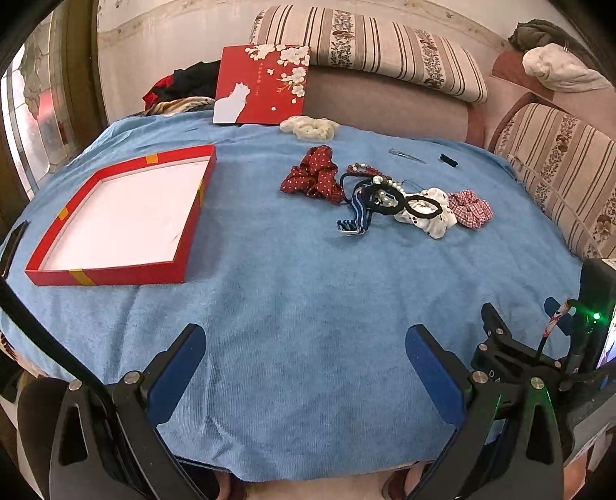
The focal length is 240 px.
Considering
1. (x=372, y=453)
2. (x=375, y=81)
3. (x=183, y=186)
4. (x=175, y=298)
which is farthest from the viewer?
(x=375, y=81)

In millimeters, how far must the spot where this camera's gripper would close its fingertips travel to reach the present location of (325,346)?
54

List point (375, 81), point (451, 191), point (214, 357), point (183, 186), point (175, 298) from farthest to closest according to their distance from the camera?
point (375, 81)
point (451, 191)
point (183, 186)
point (175, 298)
point (214, 357)

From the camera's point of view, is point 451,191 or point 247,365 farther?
point 451,191

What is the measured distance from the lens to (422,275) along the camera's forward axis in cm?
22.8

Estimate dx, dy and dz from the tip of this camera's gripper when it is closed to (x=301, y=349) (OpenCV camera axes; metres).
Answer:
(-0.003, 0.034, 0.038)

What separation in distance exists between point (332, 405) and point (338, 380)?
0.020 m

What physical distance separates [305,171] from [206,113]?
47.9cm

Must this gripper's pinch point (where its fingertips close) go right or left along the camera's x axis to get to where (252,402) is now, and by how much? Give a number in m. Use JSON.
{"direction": "left", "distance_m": 0.037}

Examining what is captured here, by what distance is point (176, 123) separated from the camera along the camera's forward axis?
1.684ft

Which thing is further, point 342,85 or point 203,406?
point 342,85

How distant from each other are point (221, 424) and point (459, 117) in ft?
2.924

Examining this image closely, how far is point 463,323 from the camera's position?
187 mm

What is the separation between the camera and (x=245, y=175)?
332mm

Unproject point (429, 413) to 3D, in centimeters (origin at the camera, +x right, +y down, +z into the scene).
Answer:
(9.4, 11.9, 13.3)

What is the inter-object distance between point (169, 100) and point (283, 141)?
0.577m

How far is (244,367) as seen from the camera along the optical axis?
0.155m

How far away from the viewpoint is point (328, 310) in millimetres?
192

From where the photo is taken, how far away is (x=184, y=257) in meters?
0.202

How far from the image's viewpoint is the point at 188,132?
18.84 inches

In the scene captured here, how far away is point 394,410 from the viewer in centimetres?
13.8

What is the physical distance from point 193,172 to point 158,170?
0.082 meters

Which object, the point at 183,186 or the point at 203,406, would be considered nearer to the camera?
the point at 203,406

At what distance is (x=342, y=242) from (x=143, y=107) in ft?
4.034

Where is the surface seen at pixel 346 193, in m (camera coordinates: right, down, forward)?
(0.056, -0.090, 0.323)

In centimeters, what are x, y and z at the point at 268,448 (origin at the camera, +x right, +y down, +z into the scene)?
(-2.5, 12.6, 11.7)

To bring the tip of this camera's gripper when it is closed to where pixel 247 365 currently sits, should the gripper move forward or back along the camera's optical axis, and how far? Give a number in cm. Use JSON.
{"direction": "forward", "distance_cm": 2.5}
